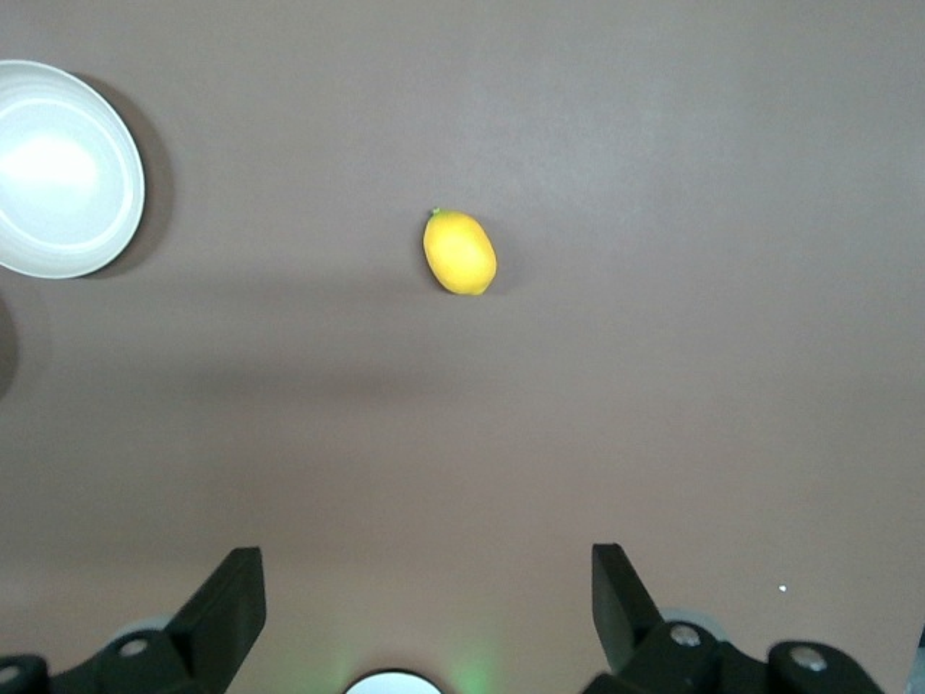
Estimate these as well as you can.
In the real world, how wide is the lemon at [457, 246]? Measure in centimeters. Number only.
6
